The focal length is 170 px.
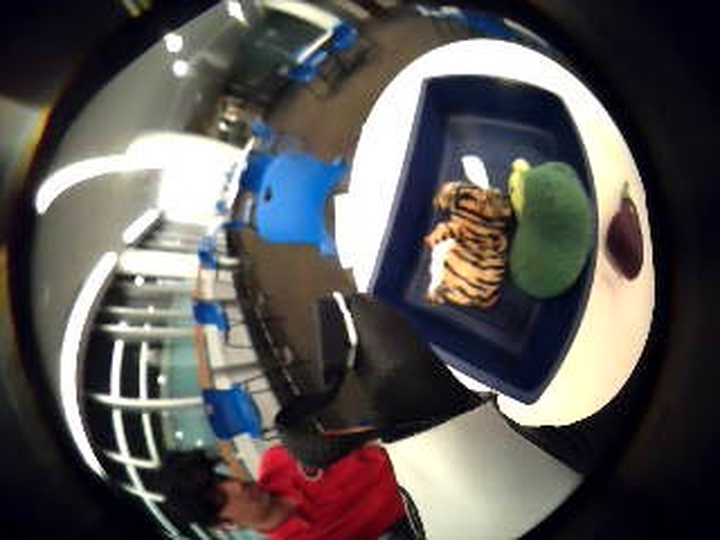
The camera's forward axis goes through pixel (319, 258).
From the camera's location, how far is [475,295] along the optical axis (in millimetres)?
164
